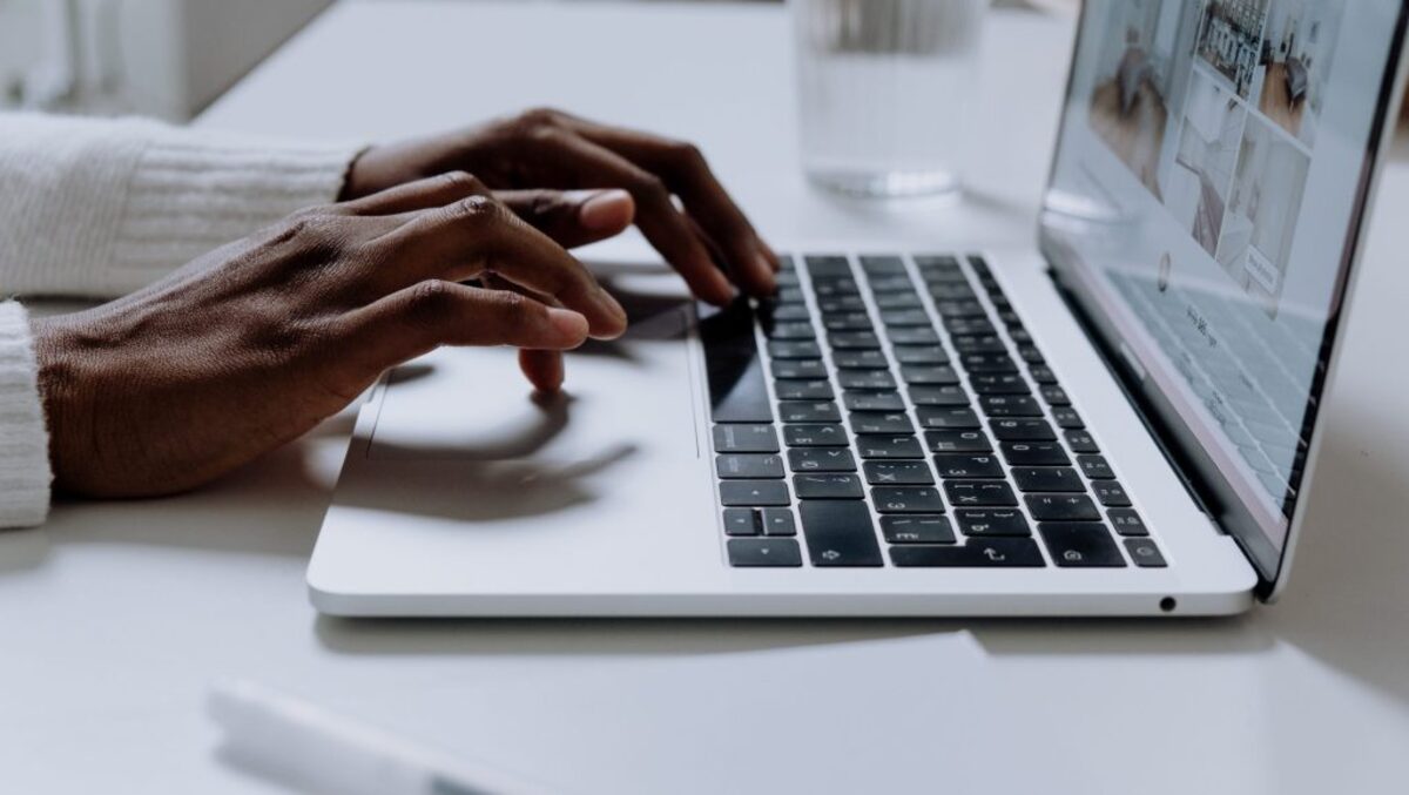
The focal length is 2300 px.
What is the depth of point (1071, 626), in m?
0.508
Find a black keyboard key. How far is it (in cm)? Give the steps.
Location: (971, 554)
Opposite edges: (890, 557), (1042, 553)
Size in pixels = sqrt((1042 - 890)^2 + (557 - 553)^2) = 152 px
Actual size ≈ 3.4 cm
Depth = focal length * actual size / size in pixels = 2300 * 3.4 / 152 = 51.4 cm
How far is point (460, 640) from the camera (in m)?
0.497
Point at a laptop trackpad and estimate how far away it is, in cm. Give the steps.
Location: (557, 424)
Opposite edges: (376, 424), (692, 382)
Size in pixels = sqrt((692 - 376)^2 + (424 - 382)^2) = 319 px
Actual size ≈ 8.1 cm
Depth = focal length * actual size / size in pixels = 2300 * 8.1 / 319 = 58.4 cm
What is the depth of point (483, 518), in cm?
52.6
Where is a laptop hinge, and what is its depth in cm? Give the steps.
Location: (1137, 402)
Opposite edges: (1047, 264), (1225, 534)
Size in pixels = sqrt((1225 - 1047)^2 + (534 - 264)^2) = 323 px
Actual size ≈ 8.2 cm
Depth = focal length * actual size / size in pixels = 2300 * 8.2 / 323 = 58.4 cm
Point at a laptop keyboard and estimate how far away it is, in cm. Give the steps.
Location: (903, 429)
Opposite edges: (705, 349), (1161, 556)
Size in pixels = sqrt((1161 - 705)^2 + (556 - 349)^2) = 501 px
Actual size ≈ 12.4 cm
Depth = focal length * actual size / size in pixels = 2300 * 12.4 / 501 = 56.9 cm
